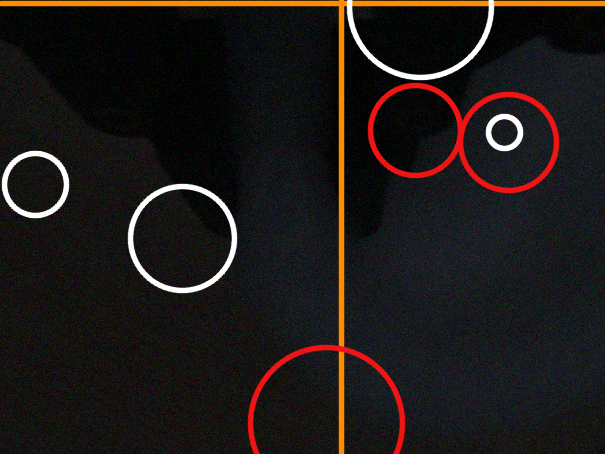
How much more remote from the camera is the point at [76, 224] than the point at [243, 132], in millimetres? 42
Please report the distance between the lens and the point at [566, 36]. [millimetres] 56
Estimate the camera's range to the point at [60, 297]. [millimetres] 133
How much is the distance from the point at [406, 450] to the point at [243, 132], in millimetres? 113
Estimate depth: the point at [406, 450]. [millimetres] 151
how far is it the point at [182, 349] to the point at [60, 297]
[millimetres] 33
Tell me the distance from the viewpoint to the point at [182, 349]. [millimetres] 138
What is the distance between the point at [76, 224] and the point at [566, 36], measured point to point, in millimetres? 113
